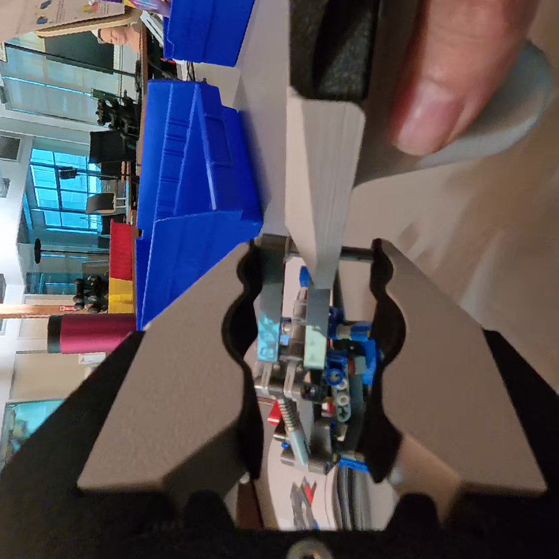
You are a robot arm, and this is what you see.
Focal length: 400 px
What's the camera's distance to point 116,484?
It's about 0.064 m away.
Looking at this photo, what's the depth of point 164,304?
It's 0.480 m away.
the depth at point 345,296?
Maybe 0.256 m.
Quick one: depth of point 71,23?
The camera is 0.913 m from point 71,23.
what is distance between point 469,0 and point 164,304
About 0.452 m.
